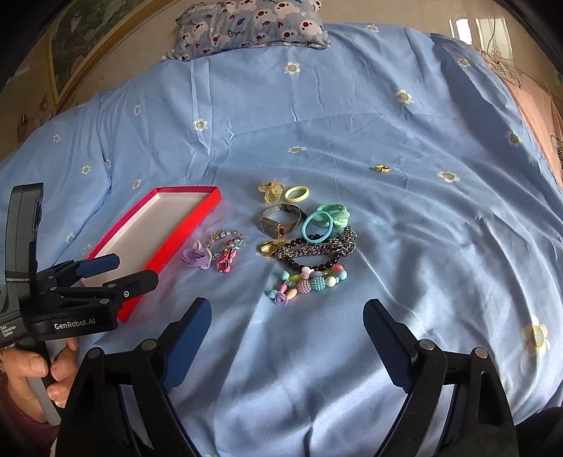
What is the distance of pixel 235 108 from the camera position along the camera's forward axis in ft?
1.796

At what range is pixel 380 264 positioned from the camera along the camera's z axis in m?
0.203

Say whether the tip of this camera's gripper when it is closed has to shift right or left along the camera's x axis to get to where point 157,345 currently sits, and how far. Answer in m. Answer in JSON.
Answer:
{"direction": "left", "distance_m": 0.051}

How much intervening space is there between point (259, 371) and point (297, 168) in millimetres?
334

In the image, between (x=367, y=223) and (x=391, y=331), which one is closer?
(x=391, y=331)

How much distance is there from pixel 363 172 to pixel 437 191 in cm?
13.0

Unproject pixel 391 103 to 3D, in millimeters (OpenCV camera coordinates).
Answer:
(273, -360, 431)

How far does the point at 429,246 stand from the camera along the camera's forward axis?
19.8 cm

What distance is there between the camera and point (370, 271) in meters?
0.199

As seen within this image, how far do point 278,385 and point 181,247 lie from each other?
25.5cm

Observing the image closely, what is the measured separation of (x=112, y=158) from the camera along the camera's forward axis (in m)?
0.660

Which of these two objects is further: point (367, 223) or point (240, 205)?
point (240, 205)

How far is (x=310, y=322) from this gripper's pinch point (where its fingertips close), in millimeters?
54

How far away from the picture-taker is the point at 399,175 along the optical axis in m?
0.306

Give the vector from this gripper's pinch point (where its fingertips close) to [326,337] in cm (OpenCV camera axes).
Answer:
(3.0, 3.8, 2.6)

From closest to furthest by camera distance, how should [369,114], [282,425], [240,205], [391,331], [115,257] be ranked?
[391,331]
[282,425]
[115,257]
[240,205]
[369,114]

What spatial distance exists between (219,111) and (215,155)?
0.149m

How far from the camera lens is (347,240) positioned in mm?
239

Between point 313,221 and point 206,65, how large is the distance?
2.158 feet

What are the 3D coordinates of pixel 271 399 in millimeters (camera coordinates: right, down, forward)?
(-11, 113, 124)

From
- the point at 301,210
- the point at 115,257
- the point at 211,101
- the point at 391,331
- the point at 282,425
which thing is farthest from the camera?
the point at 211,101

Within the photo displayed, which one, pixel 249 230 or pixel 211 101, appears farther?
pixel 211 101

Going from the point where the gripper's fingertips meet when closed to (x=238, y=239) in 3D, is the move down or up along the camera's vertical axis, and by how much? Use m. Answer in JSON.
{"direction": "up", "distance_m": 0.038}

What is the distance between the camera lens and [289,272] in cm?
22.8

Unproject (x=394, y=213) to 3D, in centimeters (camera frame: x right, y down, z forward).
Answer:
(14.0, -3.5, 25.4)

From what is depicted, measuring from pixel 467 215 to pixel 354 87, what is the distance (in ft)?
1.493

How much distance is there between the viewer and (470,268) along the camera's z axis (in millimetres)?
158
